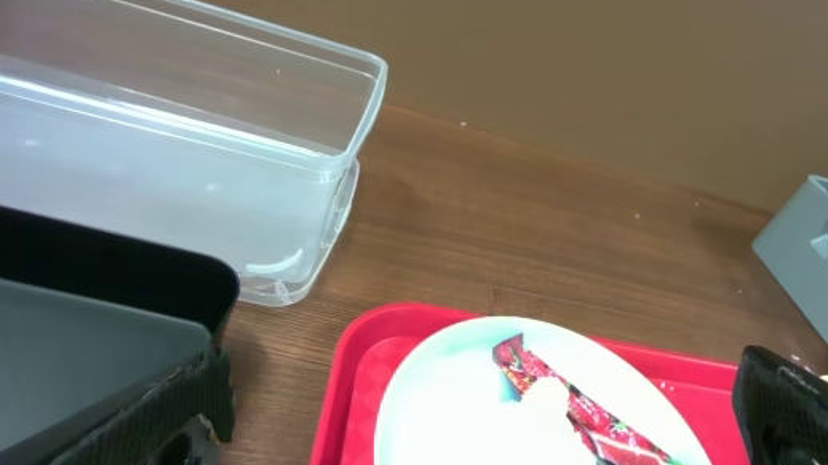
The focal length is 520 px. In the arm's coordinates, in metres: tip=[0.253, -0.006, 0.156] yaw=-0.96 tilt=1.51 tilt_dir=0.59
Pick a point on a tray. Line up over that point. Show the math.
Tray: at (71, 318)
Going straight down, the gripper lands: below the image
Gap right in the image ~ -0.161 m
Gap up in the image ~ 0.122 m
Image right, in the arm's axes = (cos(yaw), sin(yaw)) = (cos(-0.96), sin(-0.96)) = (0.574, -0.819)
Image up, in the arm's axes = (-sin(yaw), cos(yaw)) = (0.819, 0.574)
Move = gap right * image right + gap up * image up = -0.161 * (0.574, -0.819) + 0.122 * (0.819, 0.574) = (0.008, 0.202) m
New position = tip + move = (0.253, -0.006) + (0.008, 0.202) = (0.261, 0.196) m
Distance to move = sqrt(0.008**2 + 0.202**2) = 0.202 m
Already lined up (within 0.02 m)? 0.202 >= 0.02, so no
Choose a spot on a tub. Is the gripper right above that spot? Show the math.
Tub: at (168, 141)
Going straight down, the gripper lands: below the image
Gap right in the image ~ -0.139 m
Gap up in the image ~ 0.167 m
Image right, in the arm's axes = (cos(yaw), sin(yaw)) = (cos(-0.96), sin(-0.96)) = (0.574, -0.819)
Image up, in the arm's axes = (-sin(yaw), cos(yaw)) = (0.819, 0.574)
Move = gap right * image right + gap up * image up = -0.139 * (0.574, -0.819) + 0.167 * (0.819, 0.574) = (0.057, 0.210) m
New position = tip + move = (0.253, -0.006) + (0.057, 0.210) = (0.310, 0.204) m
Distance to move = sqrt(0.057**2 + 0.210**2) = 0.218 m
Lined up (within 0.02 m)? 0.218 >= 0.02, so no
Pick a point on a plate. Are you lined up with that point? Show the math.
Plate: at (456, 397)
Going straight down, the gripper lands: below the image
Gap right in the image ~ 0.036 m
Gap up in the image ~ 0.121 m
Image right, in the arm's axes = (cos(yaw), sin(yaw)) = (cos(-0.96), sin(-0.96)) = (0.574, -0.819)
Image up, in the arm's axes = (-sin(yaw), cos(yaw)) = (0.819, 0.574)
Move = gap right * image right + gap up * image up = 0.036 * (0.574, -0.819) + 0.121 * (0.819, 0.574) = (0.120, 0.040) m
New position = tip + move = (0.253, -0.006) + (0.120, 0.040) = (0.373, 0.034) m
Distance to move = sqrt(0.120**2 + 0.040**2) = 0.126 m
Lined up (within 0.02 m)? 0.126 >= 0.02, so no
